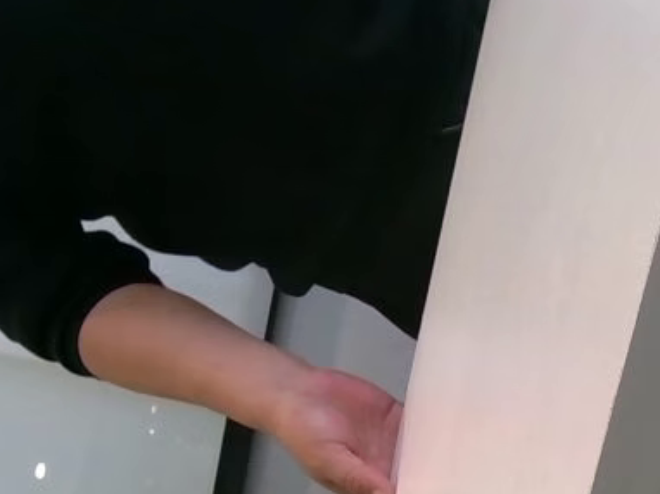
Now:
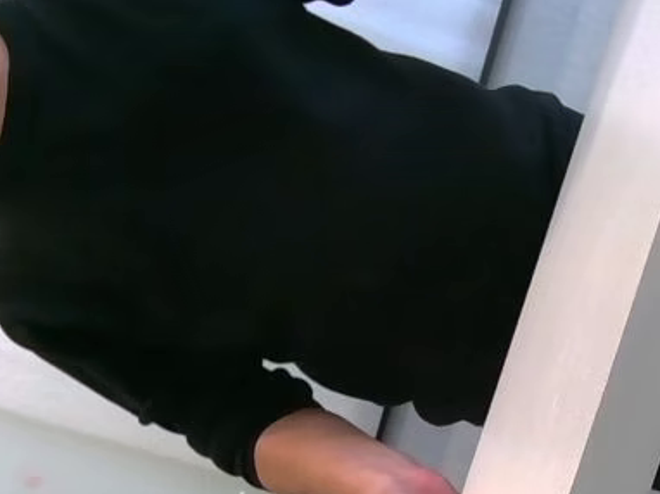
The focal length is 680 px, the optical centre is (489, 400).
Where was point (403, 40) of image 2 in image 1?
out of view
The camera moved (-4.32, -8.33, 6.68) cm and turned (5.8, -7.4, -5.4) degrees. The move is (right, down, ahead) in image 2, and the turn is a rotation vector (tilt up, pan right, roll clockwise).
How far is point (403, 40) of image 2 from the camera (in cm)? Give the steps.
In image 1: out of view, so can't triangulate
Depth by eye ≈ 119.7 cm
